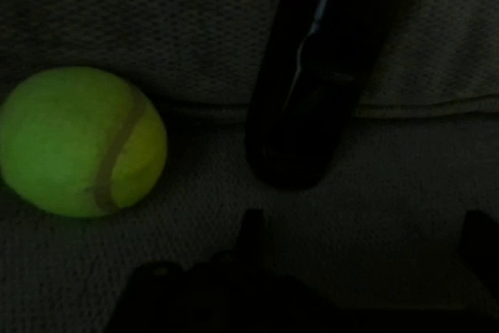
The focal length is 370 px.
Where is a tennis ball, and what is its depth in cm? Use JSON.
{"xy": [79, 138], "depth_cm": 13.2}
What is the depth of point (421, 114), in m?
0.21
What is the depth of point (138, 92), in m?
0.15
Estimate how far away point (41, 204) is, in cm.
14.0
